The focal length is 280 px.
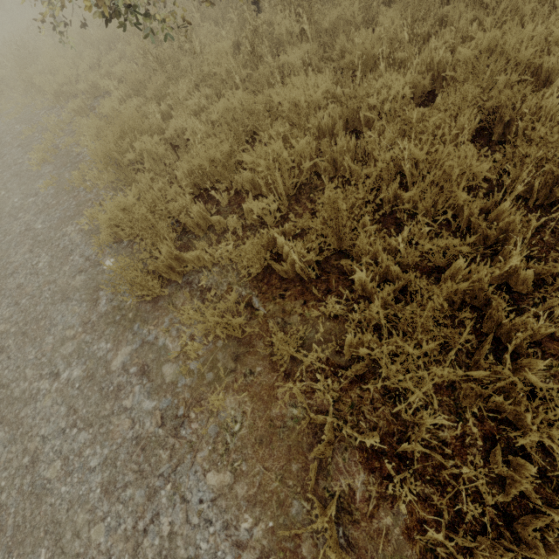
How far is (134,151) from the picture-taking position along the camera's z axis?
4.76m

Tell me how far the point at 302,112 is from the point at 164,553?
4.31 metres

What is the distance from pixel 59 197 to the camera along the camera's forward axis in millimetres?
4965

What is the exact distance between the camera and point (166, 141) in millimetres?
4773

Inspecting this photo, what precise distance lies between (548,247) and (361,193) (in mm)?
1521

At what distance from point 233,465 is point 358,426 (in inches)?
37.4

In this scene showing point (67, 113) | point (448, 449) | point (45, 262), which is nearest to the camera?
point (448, 449)

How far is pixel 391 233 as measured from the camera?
2674mm

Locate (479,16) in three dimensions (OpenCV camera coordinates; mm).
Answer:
(2547, -3360, 3566)

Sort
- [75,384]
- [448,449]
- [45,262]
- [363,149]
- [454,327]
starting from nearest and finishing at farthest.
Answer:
[448,449]
[454,327]
[75,384]
[363,149]
[45,262]

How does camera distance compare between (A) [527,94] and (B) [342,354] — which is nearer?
(B) [342,354]

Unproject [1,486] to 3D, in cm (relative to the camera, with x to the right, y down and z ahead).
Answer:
(-245, 182, 246)

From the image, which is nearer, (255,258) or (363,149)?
(255,258)

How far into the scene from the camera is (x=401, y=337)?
200 cm

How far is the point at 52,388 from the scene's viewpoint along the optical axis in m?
2.86

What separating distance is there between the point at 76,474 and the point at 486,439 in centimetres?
310

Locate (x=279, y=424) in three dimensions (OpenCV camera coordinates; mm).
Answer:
(3, 1084, 2096)

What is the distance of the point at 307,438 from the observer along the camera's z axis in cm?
200

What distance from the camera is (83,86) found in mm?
7129

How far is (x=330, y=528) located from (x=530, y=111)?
3685 millimetres

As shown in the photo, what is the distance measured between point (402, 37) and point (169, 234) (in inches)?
157

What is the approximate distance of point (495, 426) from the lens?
5.73 feet

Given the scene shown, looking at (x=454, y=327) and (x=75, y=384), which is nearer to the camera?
(x=454, y=327)
